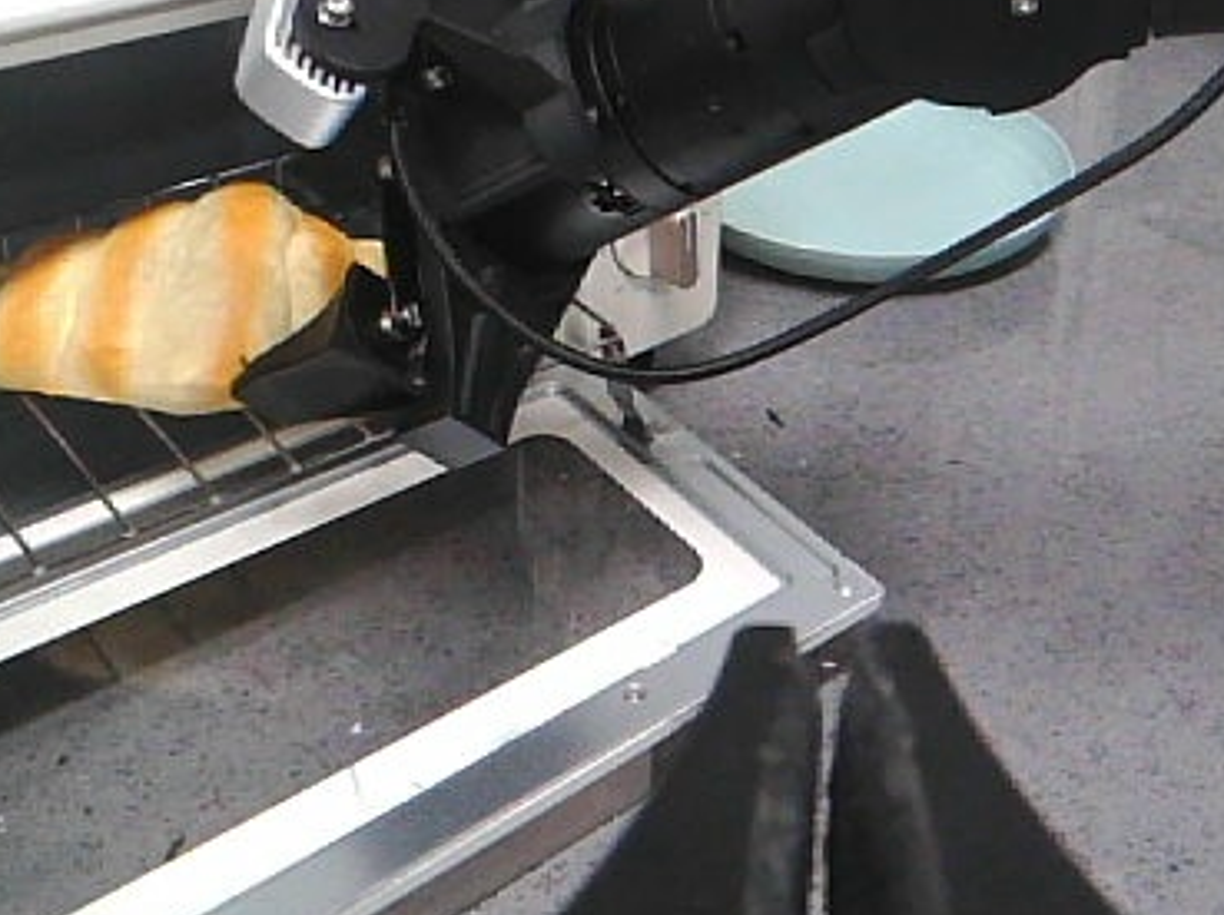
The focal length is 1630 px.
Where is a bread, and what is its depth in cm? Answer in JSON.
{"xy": [150, 309], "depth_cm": 44.4}
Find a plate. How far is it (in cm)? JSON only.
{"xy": [910, 180], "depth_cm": 77.4}
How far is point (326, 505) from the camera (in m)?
0.49
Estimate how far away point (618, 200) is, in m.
0.38
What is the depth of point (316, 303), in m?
0.46
